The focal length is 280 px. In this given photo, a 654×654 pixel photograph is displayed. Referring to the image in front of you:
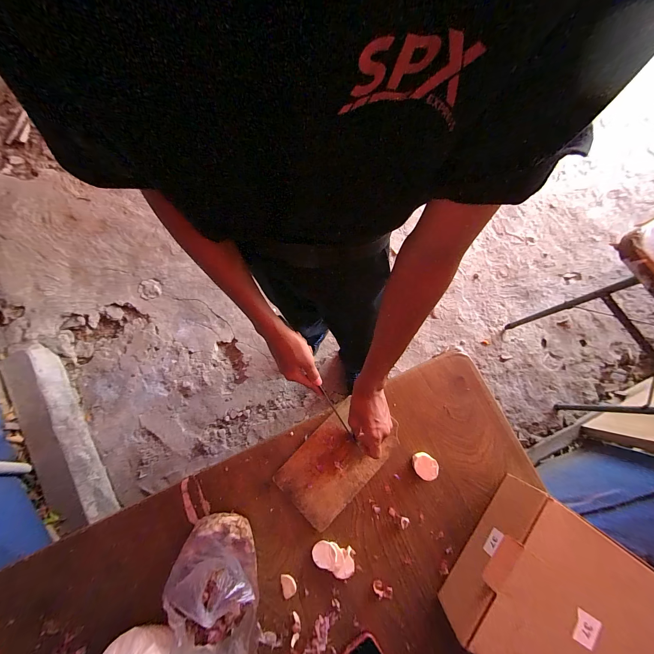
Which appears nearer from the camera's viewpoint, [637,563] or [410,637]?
[637,563]

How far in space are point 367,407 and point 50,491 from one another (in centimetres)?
141.6

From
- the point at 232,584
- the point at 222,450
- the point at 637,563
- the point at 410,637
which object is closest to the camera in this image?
the point at 232,584

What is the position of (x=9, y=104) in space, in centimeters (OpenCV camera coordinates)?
(-174.1, -121.9, 153.9)

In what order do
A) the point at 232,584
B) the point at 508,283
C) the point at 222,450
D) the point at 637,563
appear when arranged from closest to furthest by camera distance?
the point at 232,584 → the point at 637,563 → the point at 222,450 → the point at 508,283

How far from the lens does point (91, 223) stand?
1500 millimetres

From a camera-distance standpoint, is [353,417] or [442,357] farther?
[442,357]

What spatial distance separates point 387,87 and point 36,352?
1.768 metres

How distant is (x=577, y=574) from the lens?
0.430m

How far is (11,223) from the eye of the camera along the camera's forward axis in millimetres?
1444

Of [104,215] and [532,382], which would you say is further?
[104,215]

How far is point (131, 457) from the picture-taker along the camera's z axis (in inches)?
50.77

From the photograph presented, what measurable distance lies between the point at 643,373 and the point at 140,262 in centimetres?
246.9

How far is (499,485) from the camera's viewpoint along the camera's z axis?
1.765 feet

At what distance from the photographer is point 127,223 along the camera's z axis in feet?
4.843

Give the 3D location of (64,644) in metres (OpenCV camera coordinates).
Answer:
(-0.473, 0.572, 0.505)

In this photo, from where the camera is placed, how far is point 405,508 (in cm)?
54.1

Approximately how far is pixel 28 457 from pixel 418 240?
166.5 centimetres

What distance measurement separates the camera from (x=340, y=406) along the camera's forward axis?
573 mm

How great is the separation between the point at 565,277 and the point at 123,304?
2.230m

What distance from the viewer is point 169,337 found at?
1.386 m

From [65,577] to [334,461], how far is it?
1.847 feet

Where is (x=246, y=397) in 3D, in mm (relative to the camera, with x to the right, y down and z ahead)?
(-384, 333, 1334)
